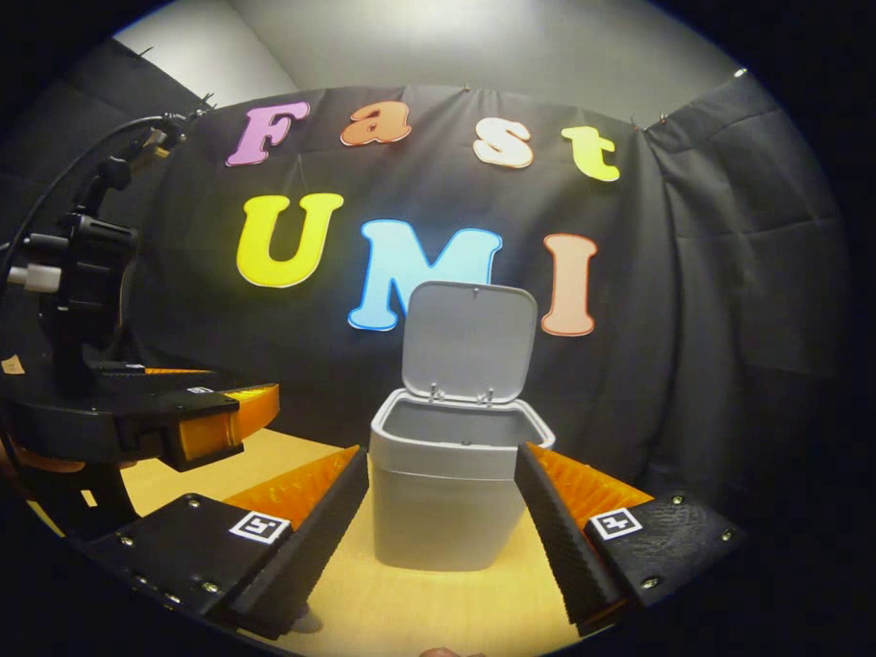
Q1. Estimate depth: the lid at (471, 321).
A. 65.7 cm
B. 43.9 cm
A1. B

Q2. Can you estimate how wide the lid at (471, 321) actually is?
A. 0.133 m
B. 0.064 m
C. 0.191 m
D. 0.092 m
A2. C

